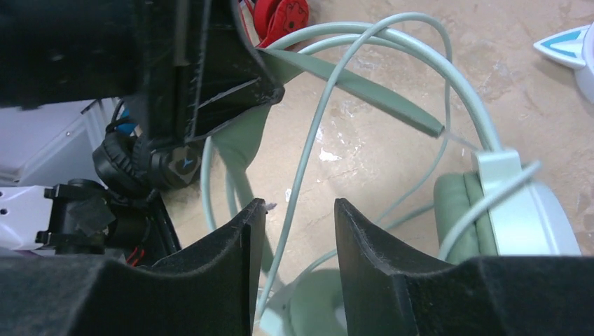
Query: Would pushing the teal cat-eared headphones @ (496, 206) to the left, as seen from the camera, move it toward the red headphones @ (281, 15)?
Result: yes
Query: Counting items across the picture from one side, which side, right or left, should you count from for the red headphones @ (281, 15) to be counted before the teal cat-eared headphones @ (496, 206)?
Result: left
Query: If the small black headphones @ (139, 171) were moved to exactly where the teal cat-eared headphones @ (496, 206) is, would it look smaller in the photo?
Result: no
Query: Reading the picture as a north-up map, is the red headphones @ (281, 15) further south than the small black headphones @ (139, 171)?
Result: no
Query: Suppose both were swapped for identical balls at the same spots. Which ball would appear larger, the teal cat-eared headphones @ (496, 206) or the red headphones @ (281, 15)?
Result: the teal cat-eared headphones
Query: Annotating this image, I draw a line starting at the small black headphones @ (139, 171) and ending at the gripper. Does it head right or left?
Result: right
